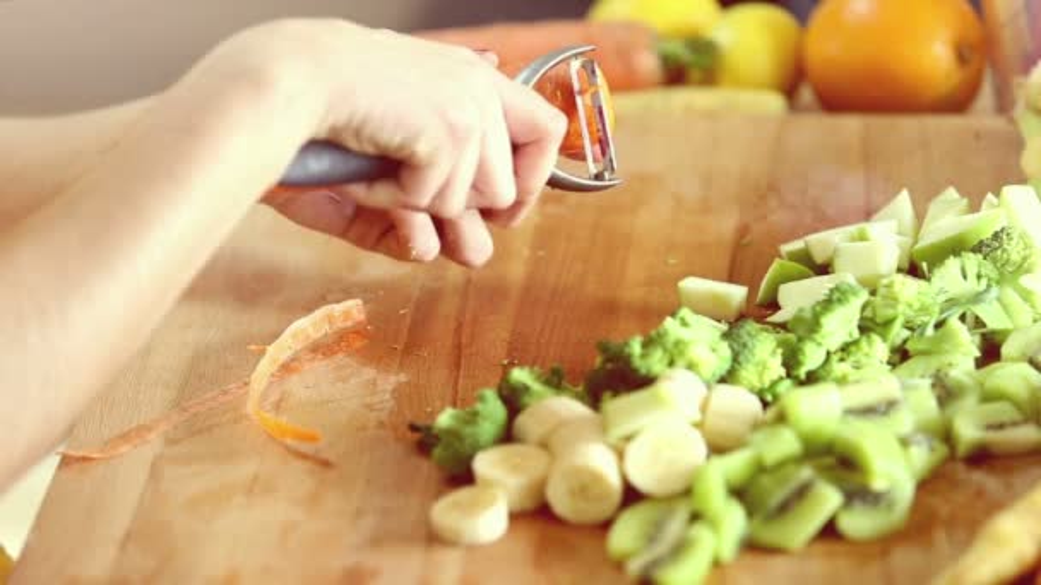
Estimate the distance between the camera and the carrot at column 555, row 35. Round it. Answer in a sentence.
Seen from the camera, the carrot at column 555, row 35 lies at a depth of 144cm.

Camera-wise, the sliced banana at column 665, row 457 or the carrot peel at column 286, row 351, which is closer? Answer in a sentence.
Of the sliced banana at column 665, row 457 and the carrot peel at column 286, row 351, the camera is closer to the sliced banana.

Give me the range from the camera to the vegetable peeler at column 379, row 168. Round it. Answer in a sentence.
The z-distance from the camera to the vegetable peeler at column 379, row 168 is 93cm.

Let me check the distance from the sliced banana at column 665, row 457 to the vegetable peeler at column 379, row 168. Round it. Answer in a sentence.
The vegetable peeler at column 379, row 168 lies at a distance from the sliced banana at column 665, row 457 of about 17cm.

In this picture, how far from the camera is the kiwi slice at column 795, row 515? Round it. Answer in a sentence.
The photo places the kiwi slice at column 795, row 515 at a depth of 87cm.

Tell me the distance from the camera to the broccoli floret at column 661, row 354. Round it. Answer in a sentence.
The depth of the broccoli floret at column 661, row 354 is 93cm.

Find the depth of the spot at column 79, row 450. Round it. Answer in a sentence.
Relative to the camera, the spot at column 79, row 450 sits at a depth of 98cm.

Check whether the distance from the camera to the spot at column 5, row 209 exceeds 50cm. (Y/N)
Y

